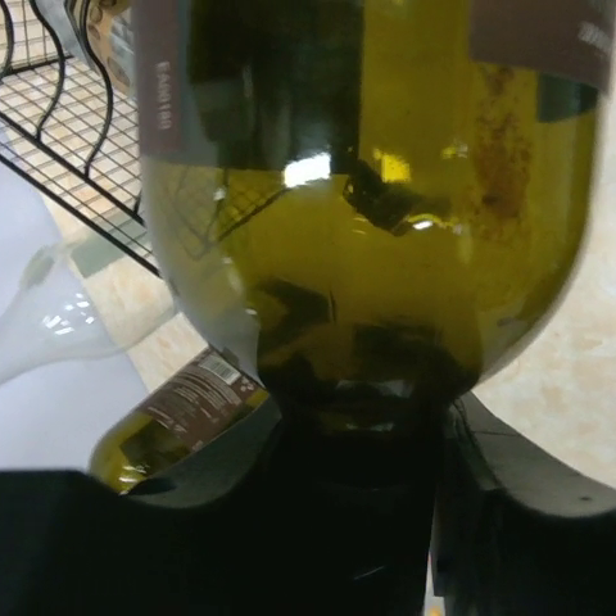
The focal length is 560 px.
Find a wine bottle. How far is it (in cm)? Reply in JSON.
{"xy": [368, 128], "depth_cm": 7.4}
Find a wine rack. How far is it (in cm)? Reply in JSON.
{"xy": [32, 103], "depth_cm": 35.2}
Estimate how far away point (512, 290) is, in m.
0.087
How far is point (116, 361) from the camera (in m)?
0.693
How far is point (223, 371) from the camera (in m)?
0.408
